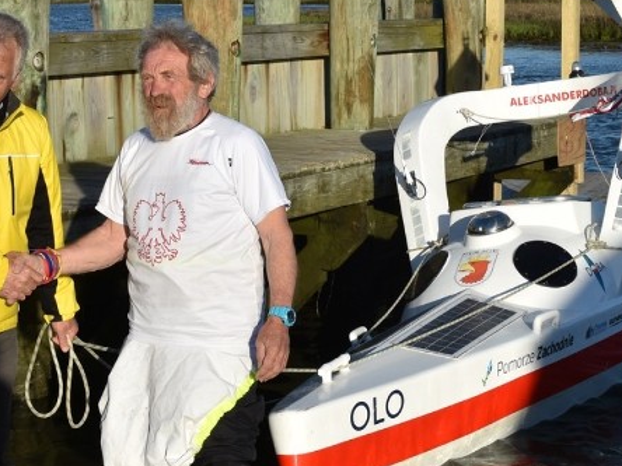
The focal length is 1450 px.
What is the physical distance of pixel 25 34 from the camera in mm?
5844

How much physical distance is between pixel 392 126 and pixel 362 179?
2.07 meters

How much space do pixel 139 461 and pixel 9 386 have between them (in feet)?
2.57

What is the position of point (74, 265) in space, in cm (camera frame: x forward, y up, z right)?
(581, -13, -94)

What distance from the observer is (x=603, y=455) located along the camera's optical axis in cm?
939

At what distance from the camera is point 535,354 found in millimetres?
9472

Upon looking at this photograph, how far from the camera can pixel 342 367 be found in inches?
324

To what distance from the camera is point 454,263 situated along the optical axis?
10.3m

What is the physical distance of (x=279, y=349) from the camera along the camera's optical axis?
208 inches

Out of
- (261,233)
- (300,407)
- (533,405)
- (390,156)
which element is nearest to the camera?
(261,233)

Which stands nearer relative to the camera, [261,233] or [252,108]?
[261,233]

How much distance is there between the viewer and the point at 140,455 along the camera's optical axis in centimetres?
549

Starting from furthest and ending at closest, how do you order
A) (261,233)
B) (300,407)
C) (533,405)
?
(533,405) > (300,407) > (261,233)

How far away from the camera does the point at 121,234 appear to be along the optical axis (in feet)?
18.9

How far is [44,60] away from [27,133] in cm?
376

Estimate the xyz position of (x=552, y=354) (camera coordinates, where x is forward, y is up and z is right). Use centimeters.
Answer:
(968, -82, 163)

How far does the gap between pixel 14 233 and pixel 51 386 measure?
3920 millimetres

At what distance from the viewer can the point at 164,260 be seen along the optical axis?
5.40 m

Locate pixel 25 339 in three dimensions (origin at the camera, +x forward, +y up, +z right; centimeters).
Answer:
(911, -66, -177)

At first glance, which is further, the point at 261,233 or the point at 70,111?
the point at 70,111

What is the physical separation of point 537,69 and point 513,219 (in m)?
37.7

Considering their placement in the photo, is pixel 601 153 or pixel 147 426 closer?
pixel 147 426

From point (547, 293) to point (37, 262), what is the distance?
5156 millimetres
